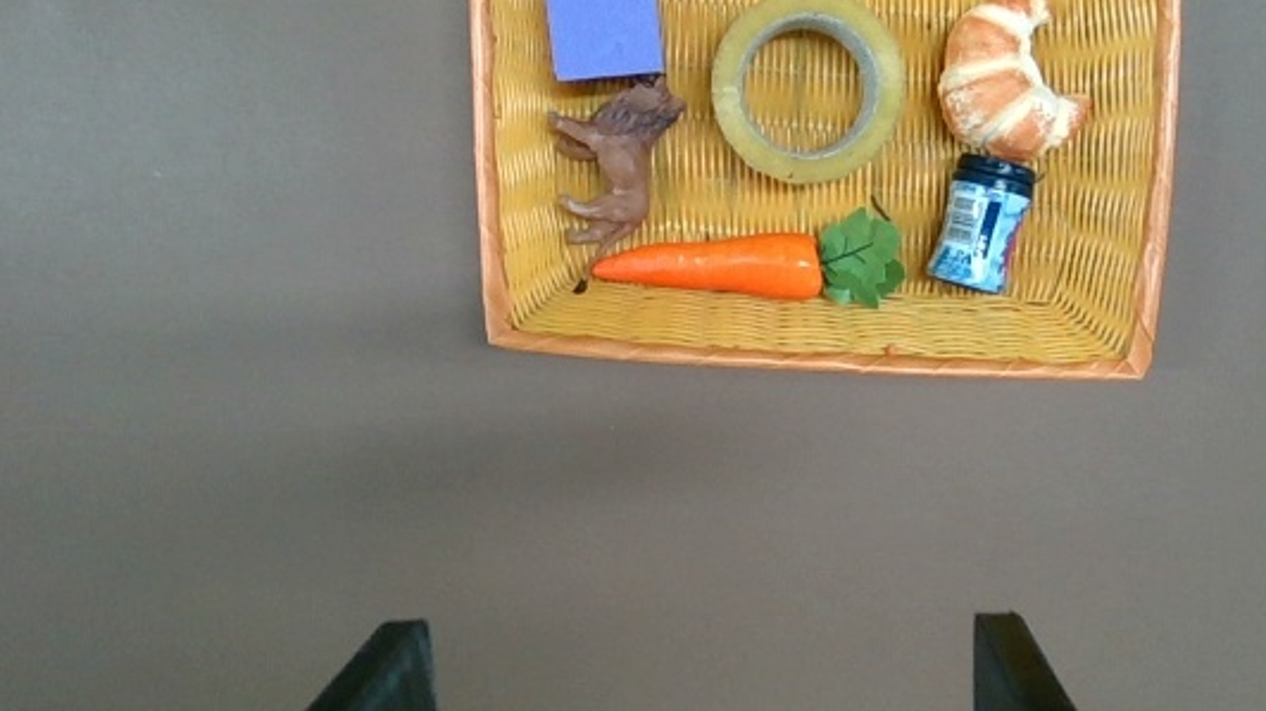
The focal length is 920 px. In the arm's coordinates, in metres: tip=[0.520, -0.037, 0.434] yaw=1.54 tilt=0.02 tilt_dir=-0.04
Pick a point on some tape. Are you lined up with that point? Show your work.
Tape: pixel (812, 8)
Where the gripper would land: (743, 300)
Gap right in the image ~ 0.042 m
Gap up in the image ~ 0.172 m
Image right, in the arm's axes = (cos(yaw), sin(yaw)) = (cos(1.54), sin(1.54)) = (0.031, 1.000)
Image up, in the arm's axes = (-sin(yaw), cos(yaw)) = (-1.000, 0.031)
Move = gap right * image right + gap up * image up = 0.042 * (0.031, 1.000) + 0.172 * (-1.000, 0.031) = (-0.171, 0.047) m
Goal = tip + move = (0.520, -0.037) + (-0.171, 0.047) = (0.349, 0.010) m
Length of the move = sqrt((-0.171)**2 + 0.047**2) = 0.177 m
Lined up (within 0.02 m)? 0.177 >= 0.02, so no
